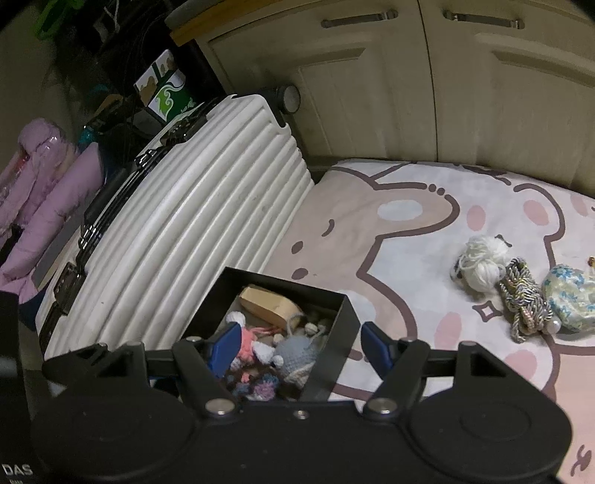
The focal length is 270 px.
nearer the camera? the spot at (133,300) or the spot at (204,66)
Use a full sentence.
Looking at the spot at (133,300) and the spot at (204,66), what sits nearer the lens is the spot at (133,300).
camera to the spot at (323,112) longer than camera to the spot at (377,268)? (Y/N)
Y
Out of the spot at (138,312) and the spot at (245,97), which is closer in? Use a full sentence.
Between the spot at (138,312) and the spot at (245,97), the one that comes first in depth is the spot at (138,312).
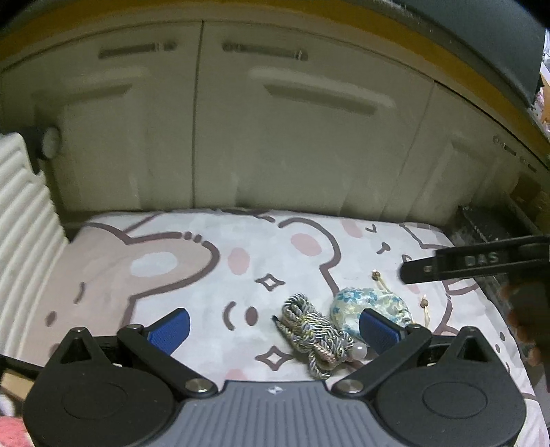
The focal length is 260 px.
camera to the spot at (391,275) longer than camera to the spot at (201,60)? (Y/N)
Y
